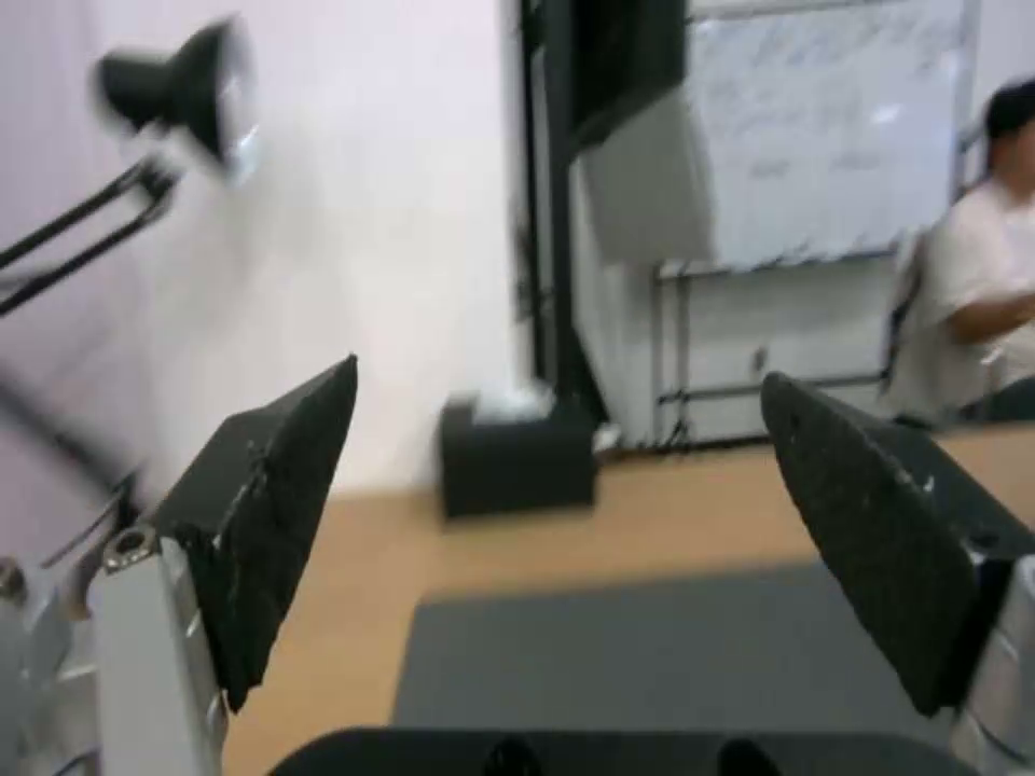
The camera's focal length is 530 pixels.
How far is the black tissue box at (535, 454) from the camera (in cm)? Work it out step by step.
Physical size ≈ 18.5 cm
Edges: (440, 460), (592, 451)
Apparent size = √((592 − 440)² + (460 − 451)²) = 152 px
Depth = focal length × physical size / apparent size = 530 × 18.5 / 152 = 64.5 cm
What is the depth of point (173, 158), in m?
0.682
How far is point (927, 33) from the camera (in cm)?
274.2
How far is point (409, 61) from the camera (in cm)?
68.4
